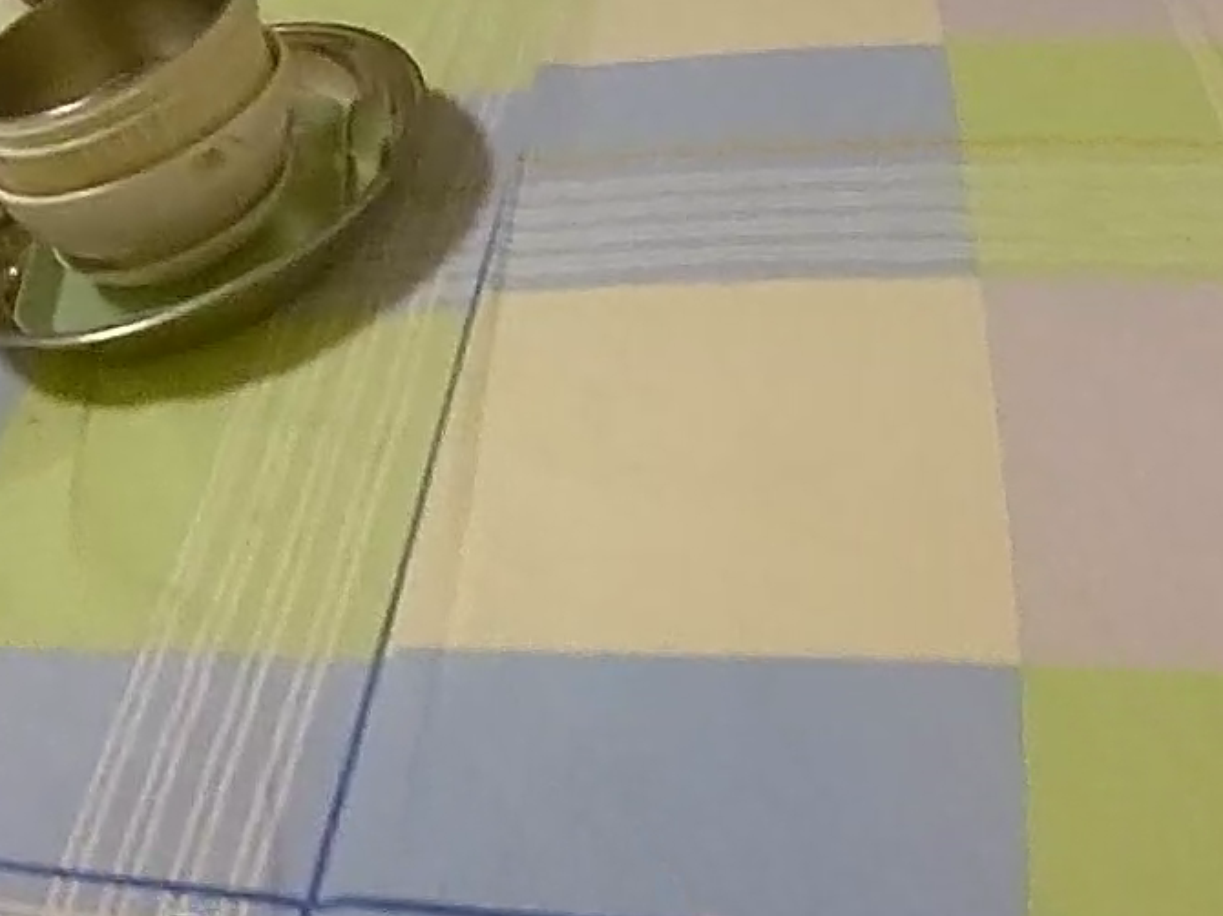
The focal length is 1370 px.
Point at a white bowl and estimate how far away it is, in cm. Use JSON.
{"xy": [156, 214], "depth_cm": 47.4}
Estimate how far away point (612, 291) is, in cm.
44.8
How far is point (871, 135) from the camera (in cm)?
46.1
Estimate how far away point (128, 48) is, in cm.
50.5
